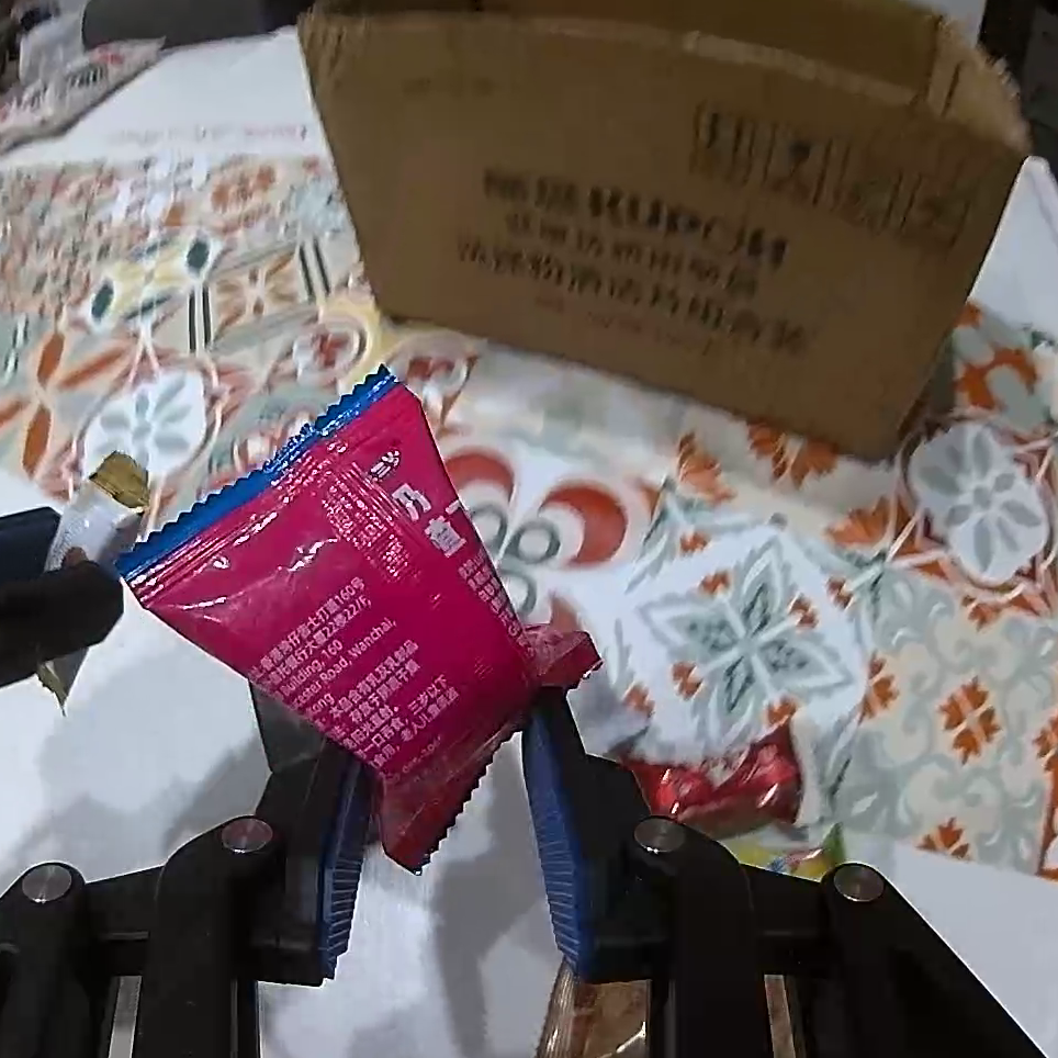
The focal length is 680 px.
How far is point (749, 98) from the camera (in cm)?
14.0
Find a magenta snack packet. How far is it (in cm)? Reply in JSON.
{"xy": [339, 574], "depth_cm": 9.5}
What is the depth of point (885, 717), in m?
0.186
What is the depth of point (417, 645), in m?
0.098
